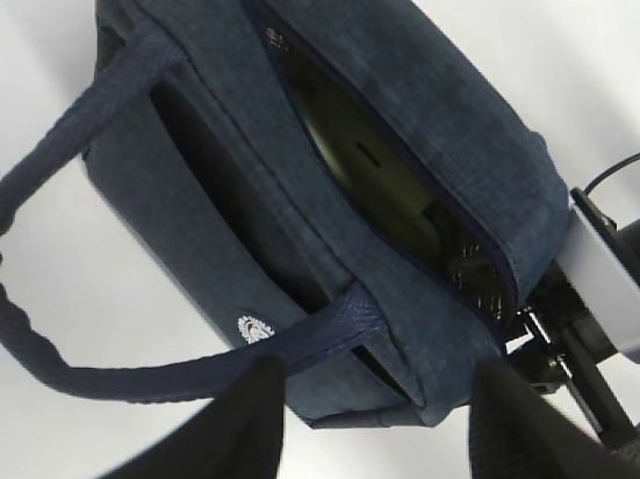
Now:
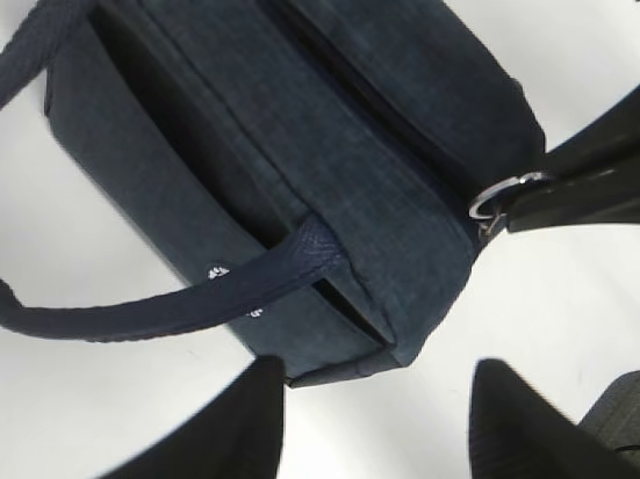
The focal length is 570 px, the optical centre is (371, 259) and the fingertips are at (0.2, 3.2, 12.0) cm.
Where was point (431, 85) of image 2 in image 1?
[457, 139]
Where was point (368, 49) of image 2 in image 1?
[399, 104]
